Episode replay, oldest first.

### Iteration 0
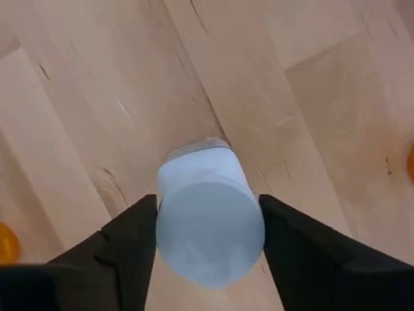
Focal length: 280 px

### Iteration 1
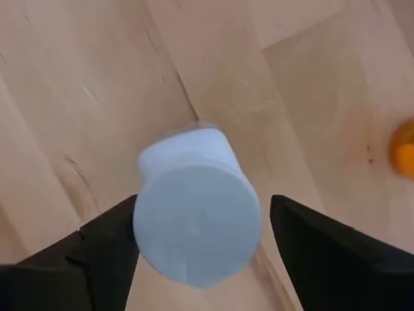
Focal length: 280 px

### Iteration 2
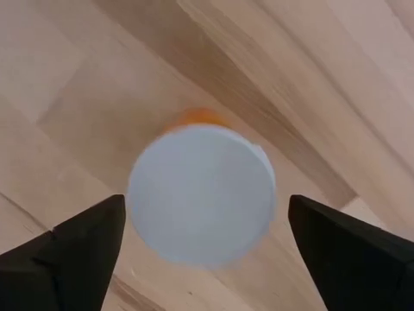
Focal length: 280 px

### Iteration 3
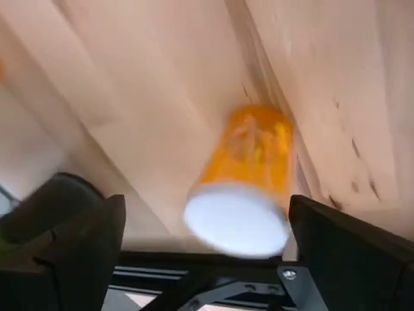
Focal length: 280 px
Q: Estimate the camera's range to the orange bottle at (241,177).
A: Approx. 106 mm
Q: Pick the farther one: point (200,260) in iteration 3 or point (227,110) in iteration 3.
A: Point (200,260) in iteration 3
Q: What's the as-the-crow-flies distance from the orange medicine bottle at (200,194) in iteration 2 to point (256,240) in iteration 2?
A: Approx. 23 mm
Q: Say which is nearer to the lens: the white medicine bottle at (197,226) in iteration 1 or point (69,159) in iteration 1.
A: The white medicine bottle at (197,226) in iteration 1
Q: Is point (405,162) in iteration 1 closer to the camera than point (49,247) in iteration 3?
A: No
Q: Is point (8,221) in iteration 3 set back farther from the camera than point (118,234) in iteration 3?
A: Yes
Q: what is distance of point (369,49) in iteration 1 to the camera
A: Approx. 158 mm
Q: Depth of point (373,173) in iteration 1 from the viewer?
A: Approx. 170 mm
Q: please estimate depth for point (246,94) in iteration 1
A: Approx. 159 mm
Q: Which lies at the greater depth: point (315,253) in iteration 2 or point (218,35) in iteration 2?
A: Point (218,35) in iteration 2
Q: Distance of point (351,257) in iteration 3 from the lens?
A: Approx. 76 mm
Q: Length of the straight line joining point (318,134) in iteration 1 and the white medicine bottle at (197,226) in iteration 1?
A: Approx. 112 mm
